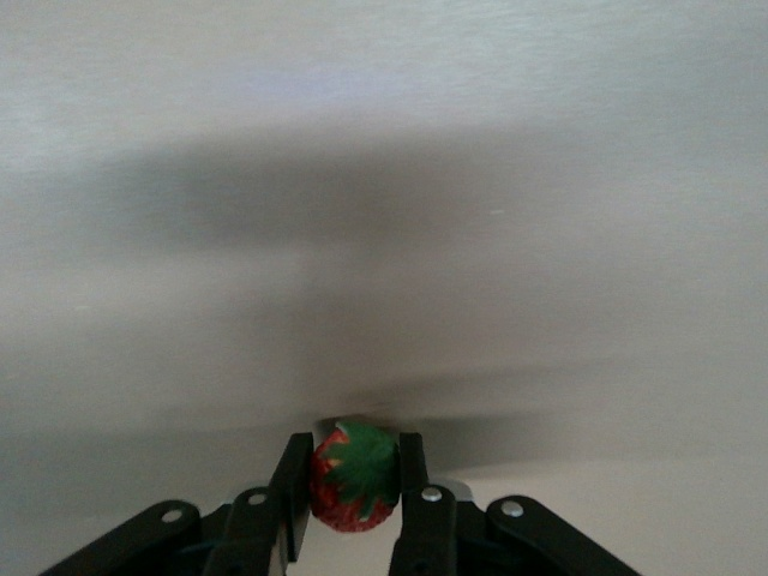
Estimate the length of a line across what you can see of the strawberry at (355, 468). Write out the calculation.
Physical span ~ 3.3 cm
Edge pixels: (355, 419), (355, 532)
Apparent span = 532 - 419 = 113 px
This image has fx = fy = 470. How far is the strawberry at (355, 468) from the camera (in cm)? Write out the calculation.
Distance = focal length * physical span / apparent span = 470 * 3.3 / 113 = 13.7 cm
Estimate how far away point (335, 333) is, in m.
0.149
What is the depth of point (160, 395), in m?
0.160
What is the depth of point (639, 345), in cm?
14.5
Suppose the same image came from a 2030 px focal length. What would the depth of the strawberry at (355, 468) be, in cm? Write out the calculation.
Distance = focal length * physical span / apparent span = 2030 * 3.3 / 113 = 59.3 cm
